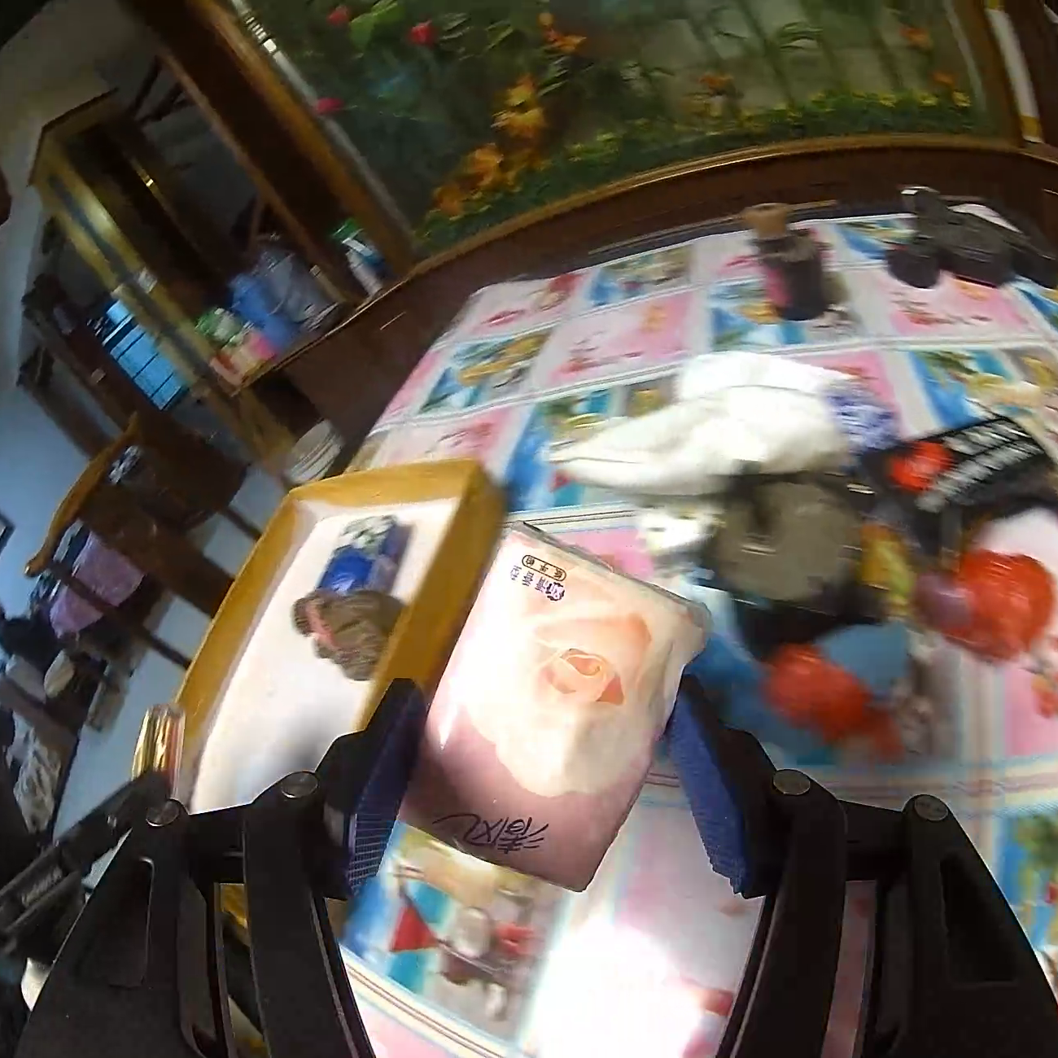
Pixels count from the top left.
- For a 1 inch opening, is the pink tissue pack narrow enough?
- No
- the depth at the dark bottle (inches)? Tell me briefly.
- About 13 inches from the camera.
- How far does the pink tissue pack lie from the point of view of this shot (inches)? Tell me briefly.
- Approximately 4 inches.
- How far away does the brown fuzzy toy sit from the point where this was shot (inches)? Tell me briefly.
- About 11 inches from the camera.
